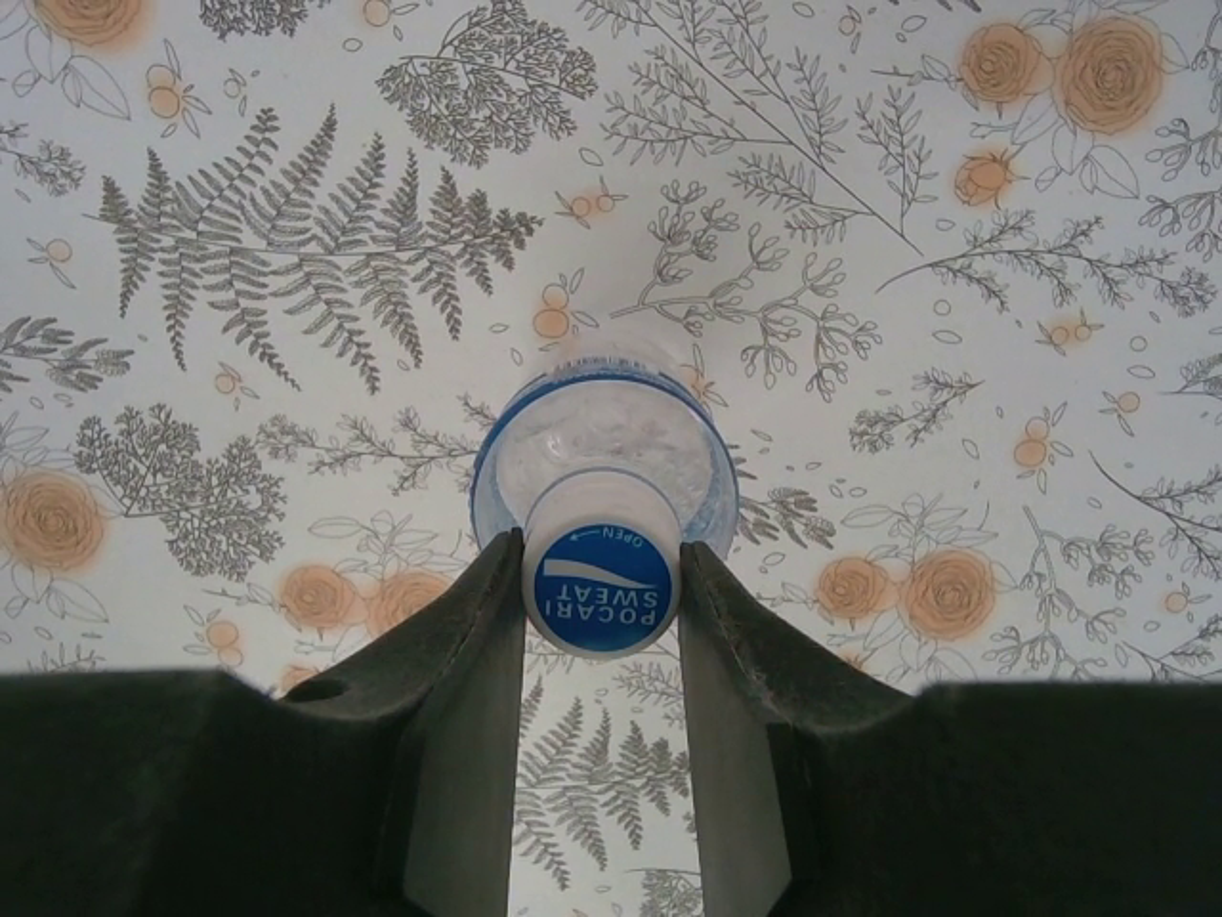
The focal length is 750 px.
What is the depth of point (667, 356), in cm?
28.5
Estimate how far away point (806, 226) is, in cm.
27.7
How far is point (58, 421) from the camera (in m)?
0.284
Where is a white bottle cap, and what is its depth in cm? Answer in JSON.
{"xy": [600, 562], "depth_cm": 12.4}
